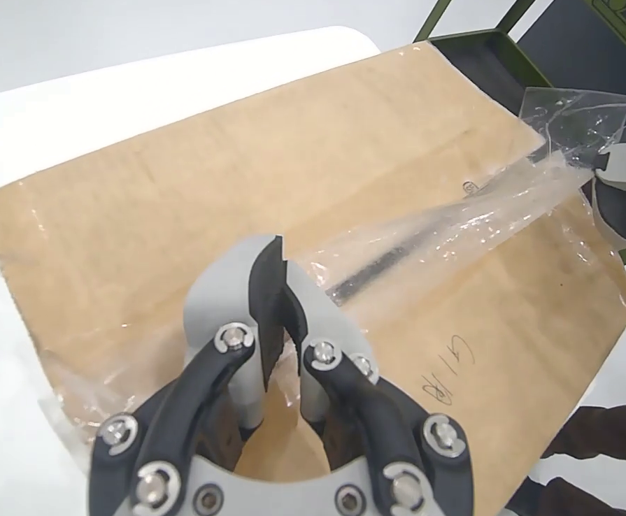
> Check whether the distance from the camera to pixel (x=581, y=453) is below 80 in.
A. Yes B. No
A
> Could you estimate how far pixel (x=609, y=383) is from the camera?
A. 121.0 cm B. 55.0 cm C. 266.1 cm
A
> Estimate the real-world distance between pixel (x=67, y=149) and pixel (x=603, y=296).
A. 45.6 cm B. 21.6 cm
A
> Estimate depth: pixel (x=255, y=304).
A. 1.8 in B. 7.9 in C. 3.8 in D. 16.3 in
C
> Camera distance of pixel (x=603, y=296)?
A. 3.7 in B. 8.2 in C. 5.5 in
B
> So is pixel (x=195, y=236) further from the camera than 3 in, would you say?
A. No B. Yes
B
